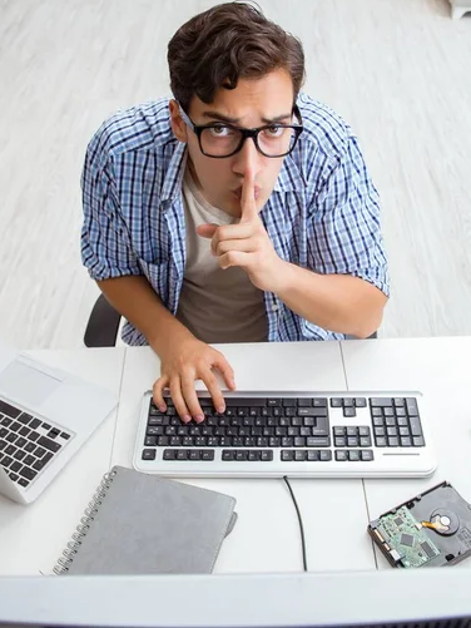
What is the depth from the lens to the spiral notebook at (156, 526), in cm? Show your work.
Edges: (76, 527), (234, 526)
Physical size across the line of sight: about 21.9 cm
Size in the image = sqrt((234 - 76)^2 + (527 - 526)^2) = 158 px
Focal length: about 730 px
Distance from the camera = focal length * physical size / size in the image = 730 * 21.9 / 158 = 101.2 cm
